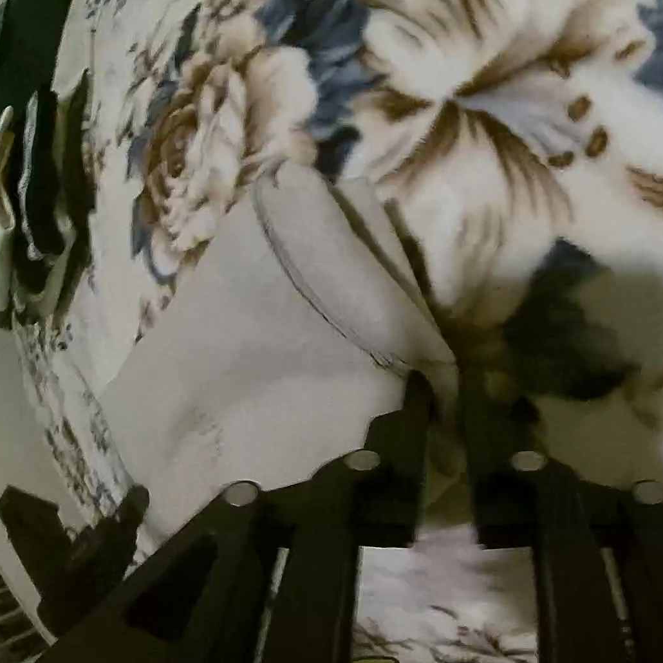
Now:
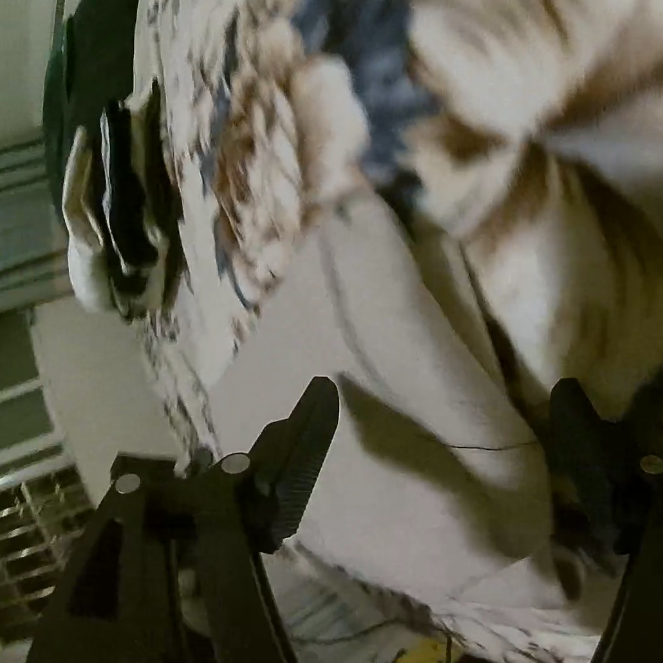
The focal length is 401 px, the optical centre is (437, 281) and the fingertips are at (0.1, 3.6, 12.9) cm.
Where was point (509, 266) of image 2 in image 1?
[426, 191]
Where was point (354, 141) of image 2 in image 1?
[302, 110]
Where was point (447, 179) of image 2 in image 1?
[382, 131]
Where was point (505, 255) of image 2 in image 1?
[423, 182]
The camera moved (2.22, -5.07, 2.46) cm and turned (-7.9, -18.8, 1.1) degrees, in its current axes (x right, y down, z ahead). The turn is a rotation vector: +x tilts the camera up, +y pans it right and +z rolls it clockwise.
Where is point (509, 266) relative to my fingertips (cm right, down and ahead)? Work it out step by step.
Match in image 1: (426, 191)
Lens distortion: small
Without the rotation = (426, 191) rotated by (7.9, 18.8, -1.1) degrees = (562, 123)
Parallax in y = 123 - 266 = -143 px
Pixels from centre = 123 - 281 = -158 px
Depth = (focal length × move down - pixels from centre × move ahead) / parallax = (401 × (-5.07) - (-158) × 2.46) / (-143) = (-2033.07 - (-388.68)) / (-143) = -1644.39 / (-143) = 11.5 cm
Right of the camera = (x - centre x) × depth / focal length = (509 - 437) × 11.5 / 401 = 2.1 cm
Down from the camera = (y - centre y) × depth / focal length = (266 - 281) × 11.5 / 401 = -0.4 cm
From the fingertips = (right, down, depth) - fingertips = (2.1, -0.4, 11.5) - (0.1, 3.6, 12.9) = (2.0, -4.0, -1.4) cm
Is that point where the fingertips would close? no
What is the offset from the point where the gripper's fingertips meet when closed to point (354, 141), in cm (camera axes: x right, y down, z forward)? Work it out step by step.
Match in image 1: (302, 110)
Lens distortion: too large to triangulate
Estimated depth ≈ 14.6 cm
Right of the camera ≈ -3.2 cm
Down from the camera ≈ -5.4 cm
From the fingertips = (right, down, depth) - fingertips = (-3.2, -5.4, 14.6) - (0.1, 3.6, 12.9) = (-3.3, -9.0, 1.7) cm
Is that point where the fingertips would close? no
